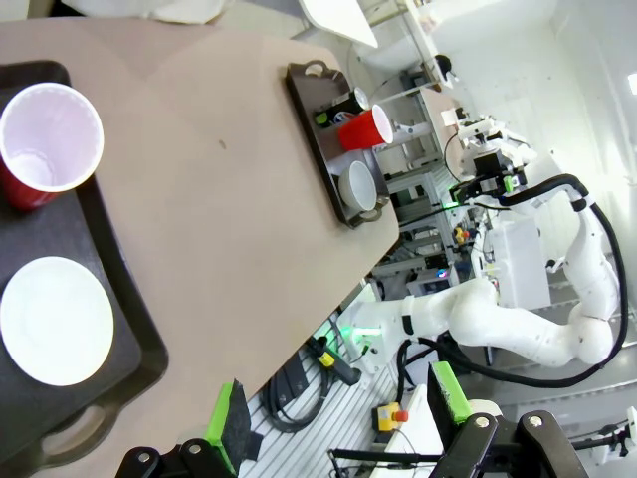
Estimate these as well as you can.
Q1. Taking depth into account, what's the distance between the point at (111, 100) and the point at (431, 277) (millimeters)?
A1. 2976 mm or so.

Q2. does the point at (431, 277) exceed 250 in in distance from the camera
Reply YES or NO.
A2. NO.

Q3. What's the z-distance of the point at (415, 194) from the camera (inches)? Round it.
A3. 113 in.

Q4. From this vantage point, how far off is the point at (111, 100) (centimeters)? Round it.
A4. Maybe 40 cm.

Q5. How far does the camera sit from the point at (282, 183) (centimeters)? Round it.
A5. Roughly 74 cm from the viewpoint.

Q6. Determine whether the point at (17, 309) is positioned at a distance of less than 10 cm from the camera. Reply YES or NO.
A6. NO.

